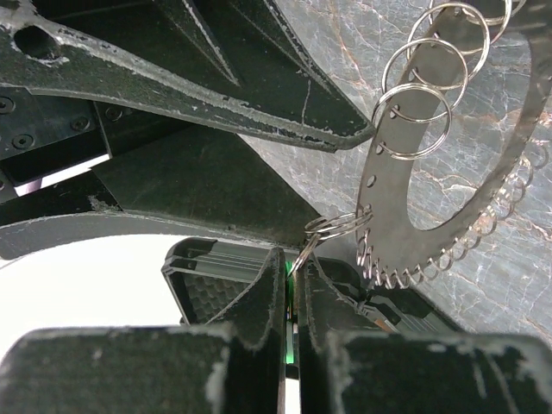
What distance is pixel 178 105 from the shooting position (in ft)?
0.308

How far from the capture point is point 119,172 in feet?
0.472

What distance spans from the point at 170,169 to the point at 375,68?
19.8cm

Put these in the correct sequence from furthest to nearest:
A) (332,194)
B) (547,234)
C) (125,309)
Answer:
(125,309)
(332,194)
(547,234)

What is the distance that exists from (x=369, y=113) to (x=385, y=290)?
0.181 metres

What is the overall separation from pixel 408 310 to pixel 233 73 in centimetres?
32.8

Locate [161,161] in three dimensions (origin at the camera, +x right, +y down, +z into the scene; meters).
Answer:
(-0.044, -0.018, 0.149)

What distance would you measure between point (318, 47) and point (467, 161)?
0.154 m

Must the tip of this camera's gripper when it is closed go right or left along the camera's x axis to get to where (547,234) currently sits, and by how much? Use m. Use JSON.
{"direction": "right", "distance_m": 0.174}

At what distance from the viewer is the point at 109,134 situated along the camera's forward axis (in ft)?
0.468

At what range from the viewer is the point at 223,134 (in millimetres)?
161

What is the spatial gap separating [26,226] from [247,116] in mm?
92

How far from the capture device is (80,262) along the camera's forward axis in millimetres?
873

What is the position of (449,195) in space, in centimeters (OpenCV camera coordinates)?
(13.6, -0.9, 28.4)

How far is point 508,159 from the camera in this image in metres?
0.230

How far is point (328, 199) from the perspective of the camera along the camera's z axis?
42.2cm

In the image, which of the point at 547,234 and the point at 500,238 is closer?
the point at 547,234

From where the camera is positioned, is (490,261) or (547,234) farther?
(490,261)

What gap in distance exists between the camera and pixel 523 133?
0.215 metres

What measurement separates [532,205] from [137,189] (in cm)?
24.0

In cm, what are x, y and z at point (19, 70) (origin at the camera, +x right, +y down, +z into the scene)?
(-5.8, -3.1, 8.7)

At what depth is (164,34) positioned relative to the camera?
10.3 cm

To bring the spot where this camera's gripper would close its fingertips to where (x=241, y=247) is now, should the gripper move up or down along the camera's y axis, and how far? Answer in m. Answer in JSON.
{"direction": "down", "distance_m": 0.024}

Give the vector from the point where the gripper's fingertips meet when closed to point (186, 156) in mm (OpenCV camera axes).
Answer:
(-43, -39, 3)

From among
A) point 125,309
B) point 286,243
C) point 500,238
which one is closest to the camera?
point 286,243

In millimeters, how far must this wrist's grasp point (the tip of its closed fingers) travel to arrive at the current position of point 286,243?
15

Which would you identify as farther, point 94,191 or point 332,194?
point 332,194
